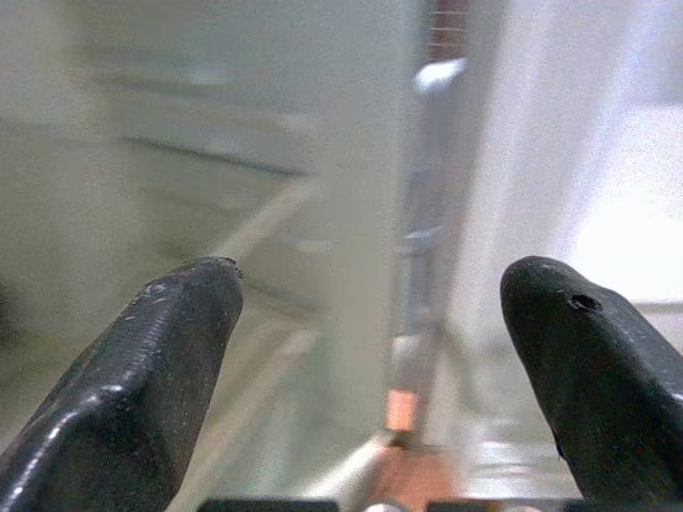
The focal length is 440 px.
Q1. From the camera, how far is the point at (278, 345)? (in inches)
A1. About 17.7 inches.

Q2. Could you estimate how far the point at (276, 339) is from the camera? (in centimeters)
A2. About 45.3 centimeters.

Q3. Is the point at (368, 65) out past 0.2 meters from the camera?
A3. Yep.

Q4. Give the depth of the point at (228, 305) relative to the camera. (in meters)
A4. About 0.093 meters.

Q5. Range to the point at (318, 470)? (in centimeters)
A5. About 58.7 centimeters.

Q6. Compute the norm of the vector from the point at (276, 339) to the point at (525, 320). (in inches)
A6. About 15.1 inches.

